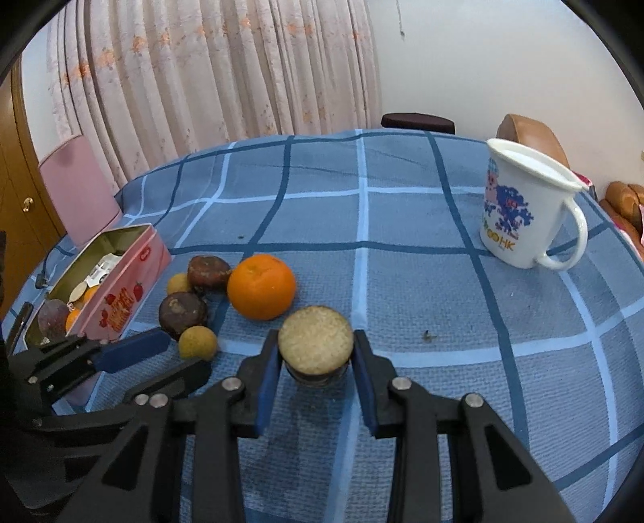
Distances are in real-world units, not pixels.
- distance the point at 451,202 to the point at 410,199: 5.0 cm.
- the point at 129,361 camera range: 11.6 cm.
- direct distance the point at 261,73–the point at 178,225: 125.4 cm.
- the point at 451,202 depth: 24.2 cm.
- lens-to-point at 304,443 distance: 10.6 cm.
